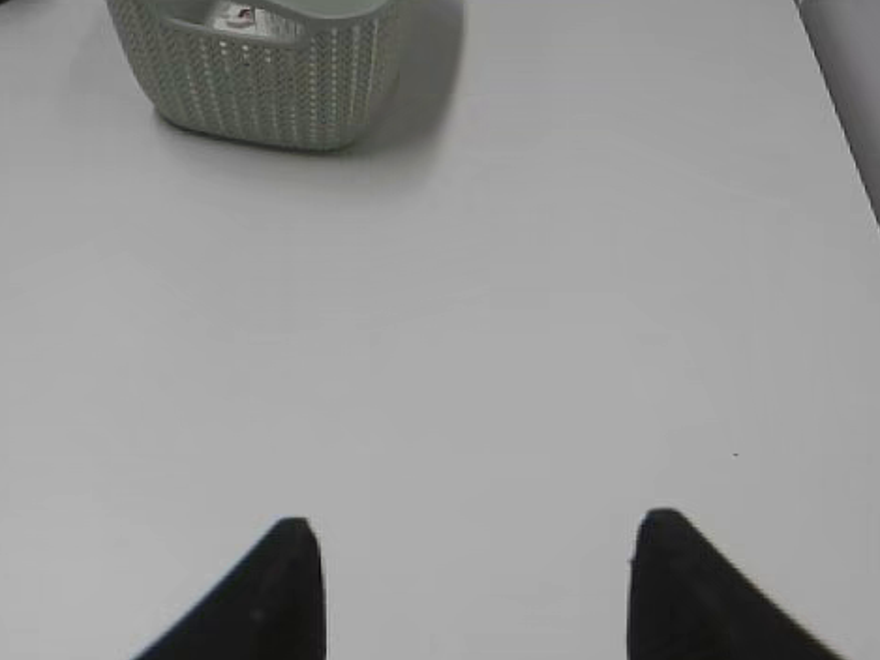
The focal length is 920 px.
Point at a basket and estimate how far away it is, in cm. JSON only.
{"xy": [274, 59], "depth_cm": 44.4}
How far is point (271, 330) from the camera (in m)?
0.423
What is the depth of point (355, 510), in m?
0.373
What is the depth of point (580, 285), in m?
0.465
